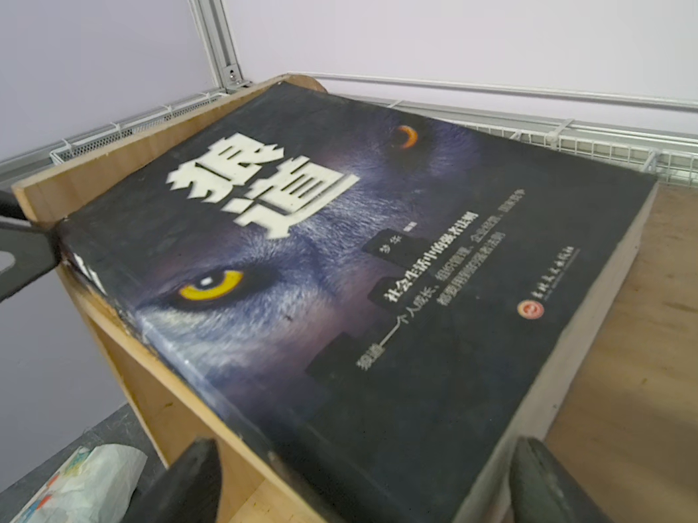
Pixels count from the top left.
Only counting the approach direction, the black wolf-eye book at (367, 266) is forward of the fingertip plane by 2.2 in.
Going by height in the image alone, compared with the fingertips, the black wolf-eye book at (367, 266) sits higher.
